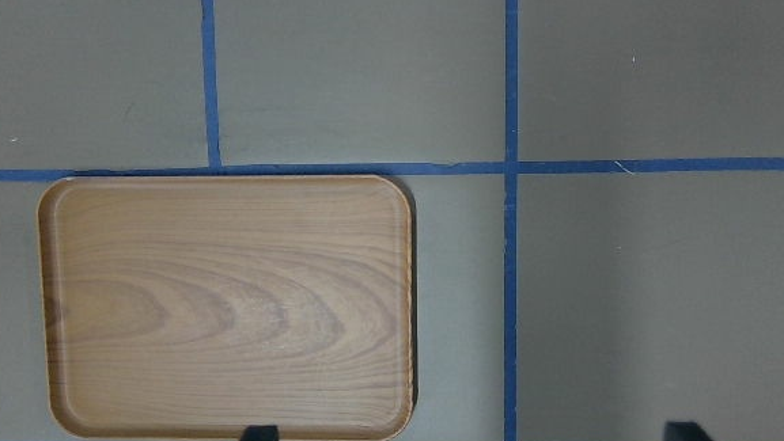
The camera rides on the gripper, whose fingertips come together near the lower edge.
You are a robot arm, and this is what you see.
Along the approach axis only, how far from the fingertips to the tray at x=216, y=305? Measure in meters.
Around 0.366 meters forward.
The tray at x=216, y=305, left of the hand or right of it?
Left.
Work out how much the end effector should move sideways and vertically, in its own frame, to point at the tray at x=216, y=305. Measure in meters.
It's 0.185 meters left and 0.062 meters down.
